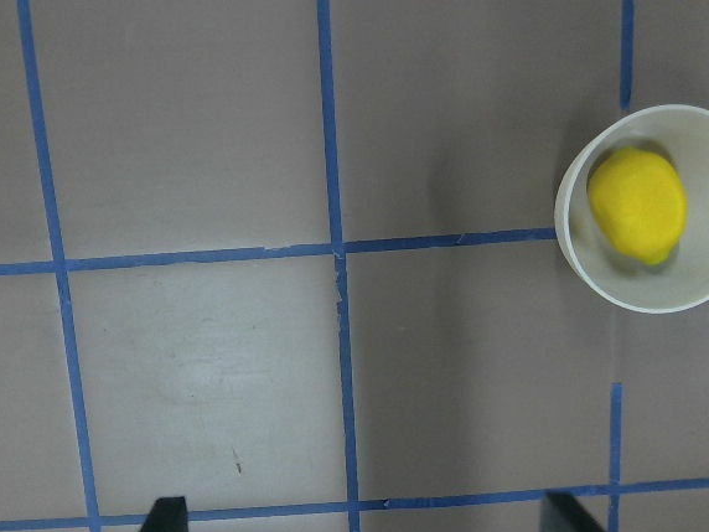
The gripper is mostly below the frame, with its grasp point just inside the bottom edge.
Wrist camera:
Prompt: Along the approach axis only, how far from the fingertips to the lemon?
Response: About 28.8 centimetres

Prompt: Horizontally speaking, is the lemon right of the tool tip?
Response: Yes

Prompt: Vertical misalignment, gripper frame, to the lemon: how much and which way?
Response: Up: 10.8 centimetres

